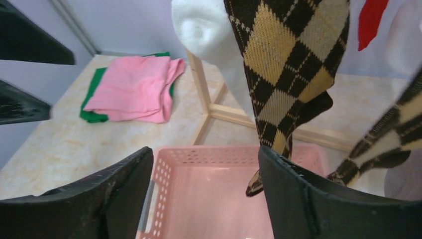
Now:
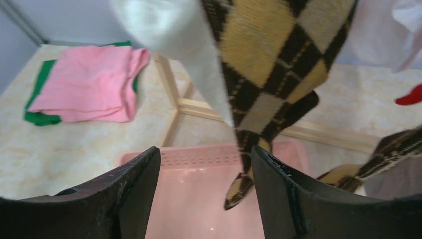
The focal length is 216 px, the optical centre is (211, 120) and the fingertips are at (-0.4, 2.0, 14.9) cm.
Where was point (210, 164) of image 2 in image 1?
[236, 164]
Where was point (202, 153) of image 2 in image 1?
[229, 153]
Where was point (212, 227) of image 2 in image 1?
[234, 223]
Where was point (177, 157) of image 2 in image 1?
[206, 155]
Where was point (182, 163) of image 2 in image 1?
[210, 161]
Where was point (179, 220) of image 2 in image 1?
[204, 214]
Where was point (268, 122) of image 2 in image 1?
[283, 116]
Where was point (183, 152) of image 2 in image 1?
[212, 151]
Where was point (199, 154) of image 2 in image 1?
[226, 154]
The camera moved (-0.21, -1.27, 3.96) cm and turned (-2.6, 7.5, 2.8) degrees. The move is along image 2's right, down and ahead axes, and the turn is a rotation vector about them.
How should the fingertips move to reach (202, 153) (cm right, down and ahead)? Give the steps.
Same point in image 1: (229, 153)
Lens distortion: small
Corrected for the turn = (229, 153) rotated by (2.6, -7.5, -2.8) degrees = (202, 143)
Disparity in y = 143 − 153 = -10 px
Pixels from centre = 143 − 120 = 23 px
Depth = (focal length × move down − pixels from centre × move ahead) / disparity = (216 × (-1.27) − 23 × 3.96) / (-10) = (-274.32 − 91.08) / (-10) = -365.4 / (-10) = 36.5 cm
Right of the camera = (x − centre x) × depth / focal length = (202 − 211) × 36.5 / 216 = -1.5 cm
Down from the camera = (y − centre y) × depth / focal length = (153 − 120) × 36.5 / 216 = 5.6 cm
Offset = (right, down, depth) − fingertips = (-1.5, 5.6, 36.5) − (-0.4, 2.0, 14.9) = (-1.1, 3.6, 21.6) cm
Between the fingers? no
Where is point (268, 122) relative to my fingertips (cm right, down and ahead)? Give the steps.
Same point in image 1: (283, 116)
Lens distortion: small, but the shift is too small to rely on once the turn is undone
Depth ≈ 14.3 cm
Right of the camera = (x − centre x) × depth / focal length = (268 − 211) × 14.3 / 216 = 3.8 cm
Down from the camera = (y − centre y) × depth / focal length = (122 − 120) × 14.3 / 216 = 0.1 cm
Offset = (right, down, depth) − fingertips = (3.8, 0.1, 14.3) − (-0.4, 2.0, 14.9) = (4.2, -1.9, -0.6) cm
Between the fingers? maybe
